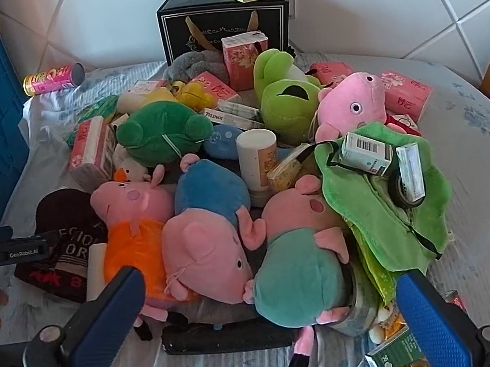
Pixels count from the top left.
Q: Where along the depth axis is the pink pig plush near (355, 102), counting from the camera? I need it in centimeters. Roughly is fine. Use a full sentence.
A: Seen from the camera, the pink pig plush near (355, 102) lies at a depth of 38 centimeters.
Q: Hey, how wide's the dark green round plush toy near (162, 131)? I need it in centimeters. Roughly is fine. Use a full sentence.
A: From the image, the width of the dark green round plush toy near (162, 131) is estimated at 11 centimeters.
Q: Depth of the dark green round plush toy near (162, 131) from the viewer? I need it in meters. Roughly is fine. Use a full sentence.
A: The distance between the lens and the dark green round plush toy near (162, 131) is 0.39 meters.
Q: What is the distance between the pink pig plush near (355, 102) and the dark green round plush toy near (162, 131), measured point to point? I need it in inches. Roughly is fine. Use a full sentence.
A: The estimated distance from the dark green round plush toy near (162, 131) to the pink pig plush near (355, 102) is 10 inches.
